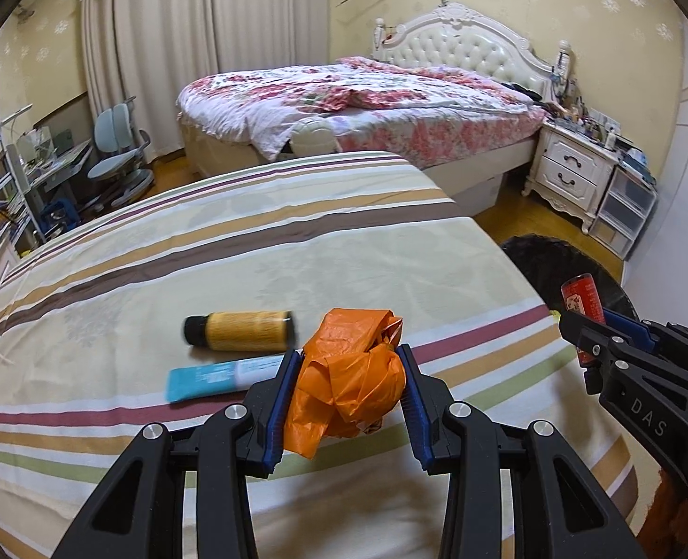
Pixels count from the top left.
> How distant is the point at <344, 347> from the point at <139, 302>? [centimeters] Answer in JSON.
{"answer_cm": 19.6}
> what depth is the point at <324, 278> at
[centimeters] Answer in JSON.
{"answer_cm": 21.2}
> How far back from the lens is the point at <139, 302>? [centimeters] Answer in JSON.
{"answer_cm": 19.7}
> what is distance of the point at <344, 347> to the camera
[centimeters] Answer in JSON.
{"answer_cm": 10.2}
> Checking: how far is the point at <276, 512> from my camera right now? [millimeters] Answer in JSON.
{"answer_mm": 102}
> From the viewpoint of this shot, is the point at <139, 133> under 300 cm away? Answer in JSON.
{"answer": true}
